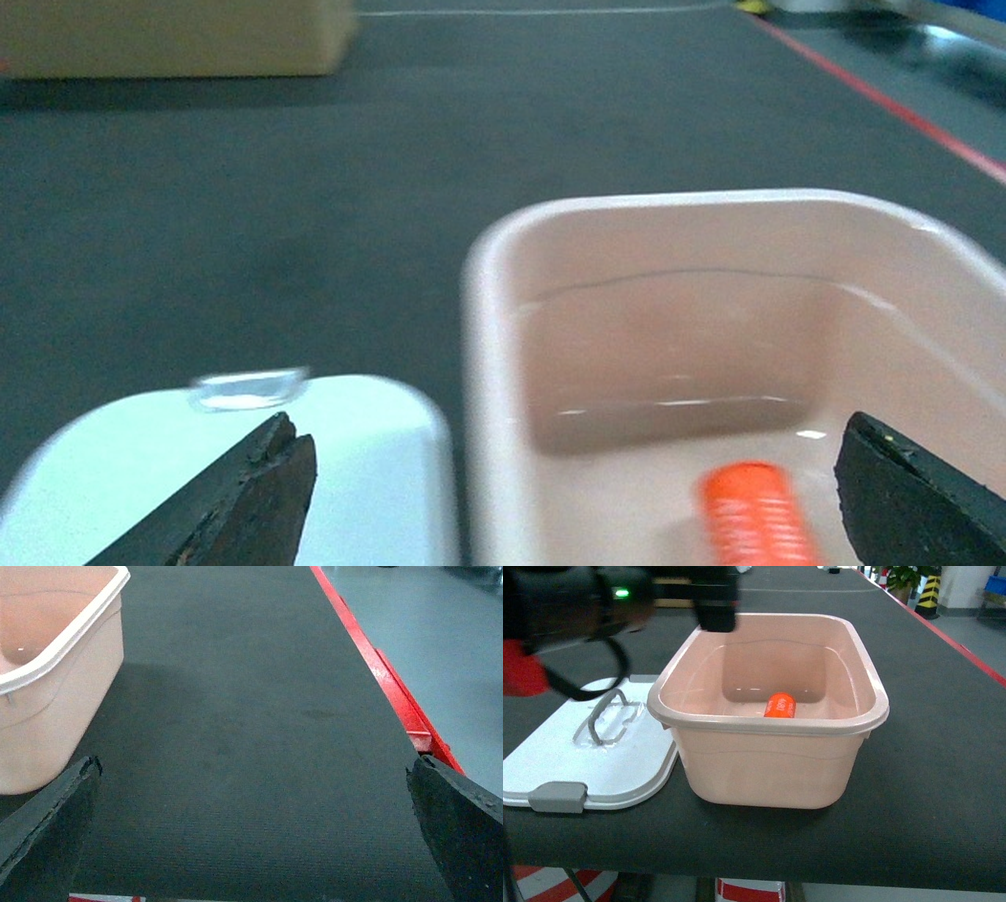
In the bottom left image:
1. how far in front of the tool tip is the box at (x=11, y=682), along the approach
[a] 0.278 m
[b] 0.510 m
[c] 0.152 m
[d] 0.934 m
[c]
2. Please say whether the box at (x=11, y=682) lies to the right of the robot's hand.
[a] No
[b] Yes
[a]
